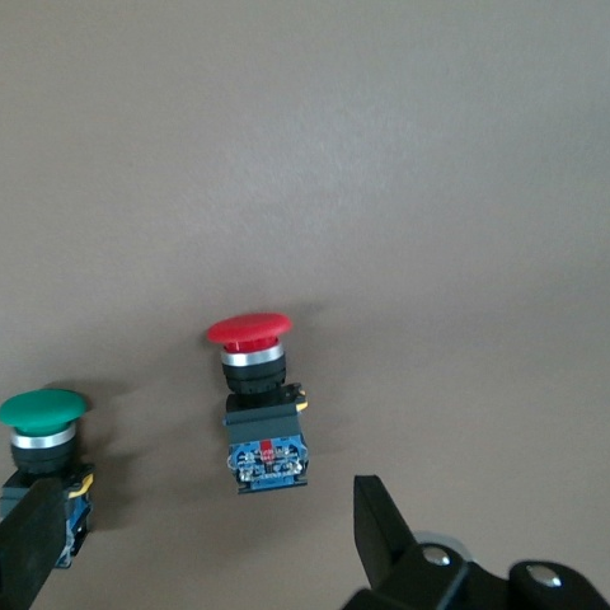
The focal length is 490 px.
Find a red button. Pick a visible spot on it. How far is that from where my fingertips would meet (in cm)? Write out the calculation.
Where the fingertips would meet: pixel (209, 486), depth ≈ 16.4 cm
Red button: pixel (248, 333), depth ≈ 22.1 cm
Forward = object depth - fingertip depth = 22.1 - 16.4 = 5.7 cm
Right of the fingertips ≈ 1.4 cm
Down from the fingertips ≈ -4.8 cm
Total distance = √(forward² + right² + down²) = √(5.7² + 1.4² + (-4.8)²) = 7.6 cm
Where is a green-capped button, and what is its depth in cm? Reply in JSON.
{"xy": [40, 412], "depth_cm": 23.0}
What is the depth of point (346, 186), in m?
0.239
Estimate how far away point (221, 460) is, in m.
0.253
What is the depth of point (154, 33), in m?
0.234
